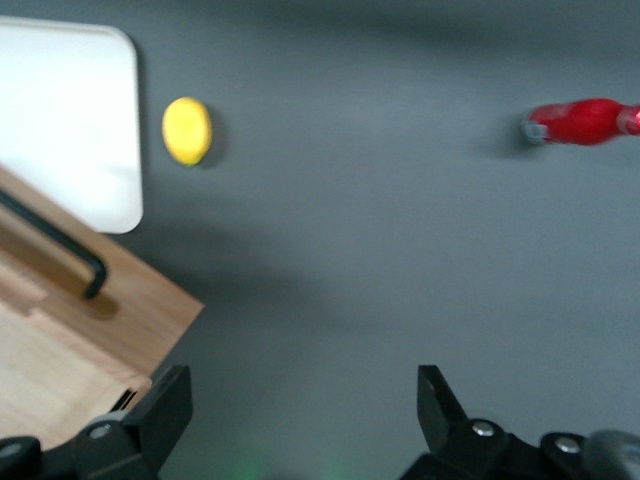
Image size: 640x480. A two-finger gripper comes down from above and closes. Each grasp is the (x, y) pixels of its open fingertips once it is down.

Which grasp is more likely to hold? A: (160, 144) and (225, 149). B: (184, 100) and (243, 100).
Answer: A

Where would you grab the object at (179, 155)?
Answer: [[163, 131], [221, 129]]

